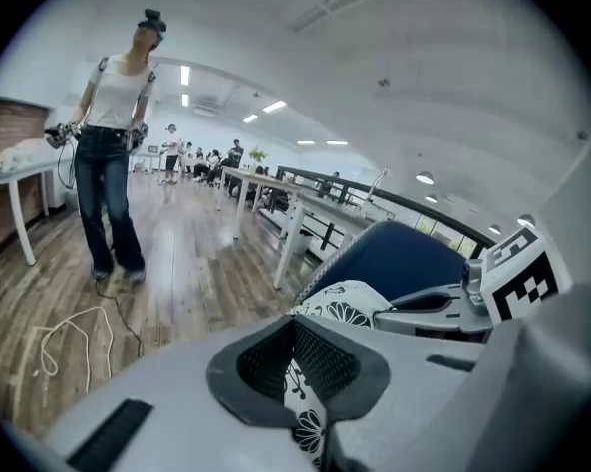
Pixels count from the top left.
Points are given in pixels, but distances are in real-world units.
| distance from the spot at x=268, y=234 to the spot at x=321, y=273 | 192 centimeters |
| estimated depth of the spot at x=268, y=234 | 212 centimeters |
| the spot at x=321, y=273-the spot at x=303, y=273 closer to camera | the spot at x=321, y=273 |
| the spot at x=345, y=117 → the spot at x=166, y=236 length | 408 centimeters |
